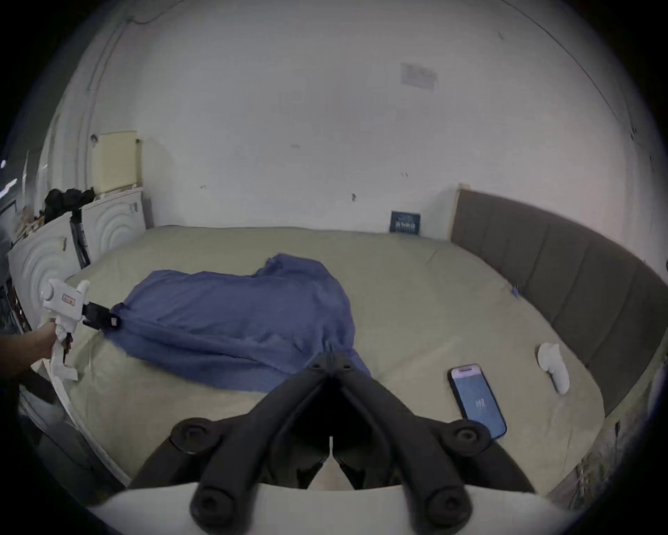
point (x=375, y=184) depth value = 102 centimetres
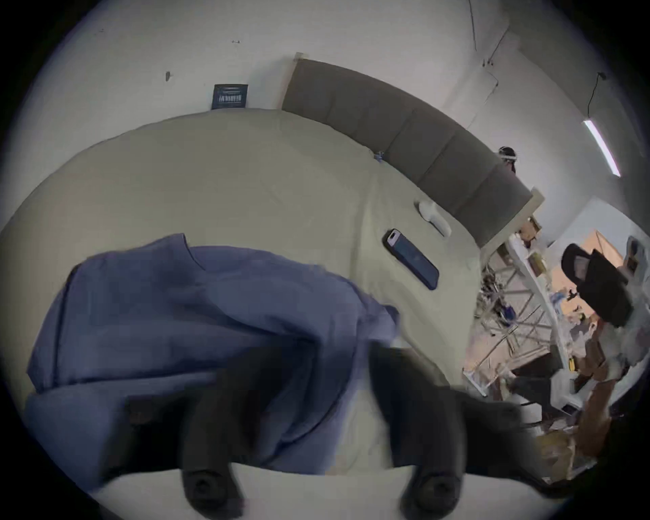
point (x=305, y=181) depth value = 38 centimetres
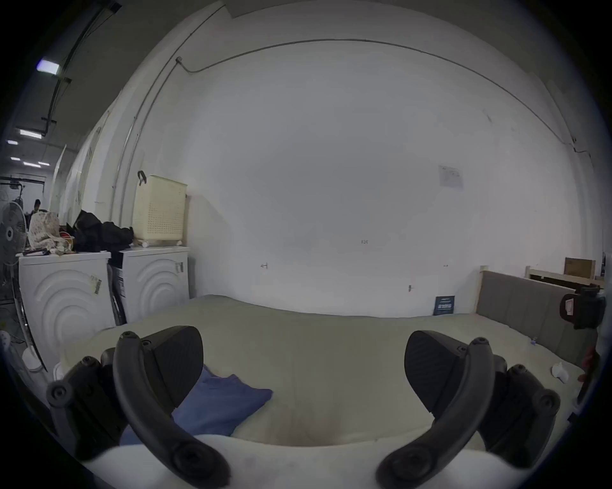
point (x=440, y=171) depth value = 101 centimetres
